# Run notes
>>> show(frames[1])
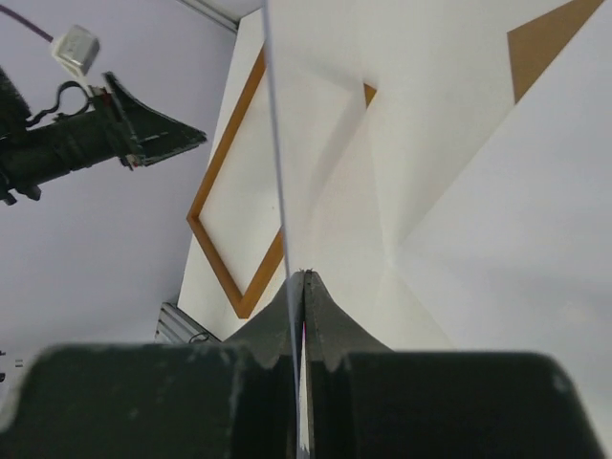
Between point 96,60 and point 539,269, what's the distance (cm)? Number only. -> 87.5
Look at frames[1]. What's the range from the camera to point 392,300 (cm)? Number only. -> 45.6
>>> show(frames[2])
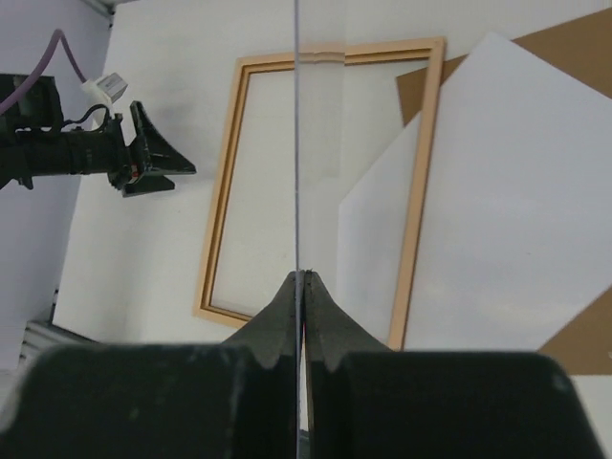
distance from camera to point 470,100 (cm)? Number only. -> 47.8
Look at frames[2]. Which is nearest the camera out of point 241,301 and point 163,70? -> point 241,301
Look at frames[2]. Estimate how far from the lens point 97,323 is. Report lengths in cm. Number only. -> 72.1
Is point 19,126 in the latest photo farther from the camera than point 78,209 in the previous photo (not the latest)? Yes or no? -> no
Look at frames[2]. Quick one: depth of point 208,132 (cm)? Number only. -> 65.7
